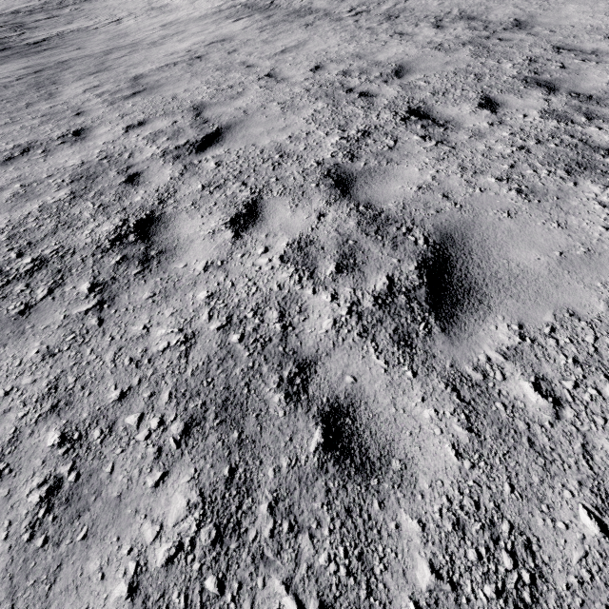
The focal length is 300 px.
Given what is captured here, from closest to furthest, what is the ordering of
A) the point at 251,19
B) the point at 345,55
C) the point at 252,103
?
the point at 252,103, the point at 345,55, the point at 251,19

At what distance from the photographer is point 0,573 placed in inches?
51.0

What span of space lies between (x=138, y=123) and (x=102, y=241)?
3.79 meters

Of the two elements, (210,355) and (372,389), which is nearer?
(372,389)

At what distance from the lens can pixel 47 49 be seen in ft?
44.7

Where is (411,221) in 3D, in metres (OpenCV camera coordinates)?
(0.98, -0.76, 2.78)

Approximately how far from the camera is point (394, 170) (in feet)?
11.3

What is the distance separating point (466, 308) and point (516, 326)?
0.30 metres

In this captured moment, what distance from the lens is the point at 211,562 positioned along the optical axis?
1.28 meters

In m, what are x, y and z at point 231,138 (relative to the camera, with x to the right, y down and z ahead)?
(-1.09, -2.49, 4.57)

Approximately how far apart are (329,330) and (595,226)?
7.82 ft

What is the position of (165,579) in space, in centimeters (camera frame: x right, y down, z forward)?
(-57, 113, 125)

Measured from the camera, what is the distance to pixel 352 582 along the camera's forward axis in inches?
47.5

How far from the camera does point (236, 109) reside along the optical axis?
5457 mm

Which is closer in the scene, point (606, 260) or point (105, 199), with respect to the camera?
point (606, 260)

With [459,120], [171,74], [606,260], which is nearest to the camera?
[606,260]

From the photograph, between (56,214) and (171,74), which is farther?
(171,74)

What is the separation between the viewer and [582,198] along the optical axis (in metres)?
2.75

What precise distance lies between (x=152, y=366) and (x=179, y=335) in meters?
0.27

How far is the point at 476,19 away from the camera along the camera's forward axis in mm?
8234

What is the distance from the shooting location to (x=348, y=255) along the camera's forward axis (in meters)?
2.55

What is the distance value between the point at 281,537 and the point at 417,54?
8692mm

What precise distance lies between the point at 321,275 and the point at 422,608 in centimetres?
190
